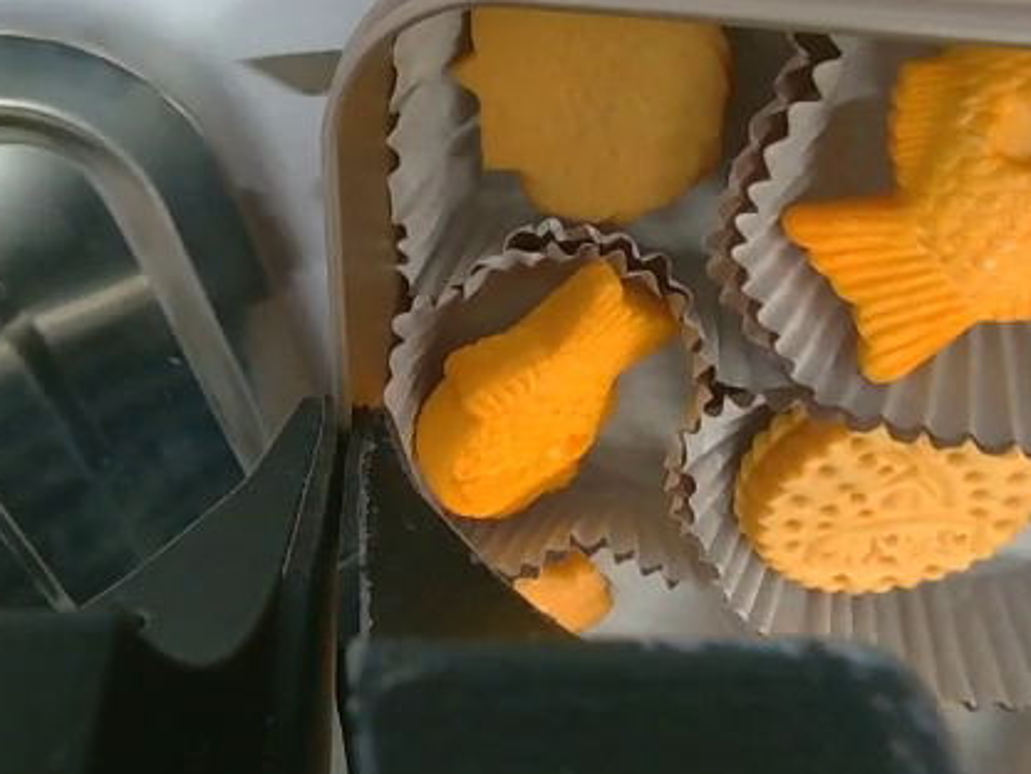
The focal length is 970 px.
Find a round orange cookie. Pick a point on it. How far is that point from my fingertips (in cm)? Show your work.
Where the fingertips would meet: at (344, 423), depth ≈ 14.8 cm
Round orange cookie: at (858, 514), depth ≈ 16.2 cm
Forward = object depth - fingertip depth = 16.2 - 14.8 = 1.4 cm
Right of the fingertips ≈ 8.6 cm
Down from the fingertips ≈ 1.8 cm
Distance = sqrt(forward^2 + right^2 + down^2) = sqrt(1.4^2 + 8.6^2 + 1.8^2) = 8.9 cm
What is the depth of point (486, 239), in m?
0.160
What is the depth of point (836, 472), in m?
0.157
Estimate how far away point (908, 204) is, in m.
0.135
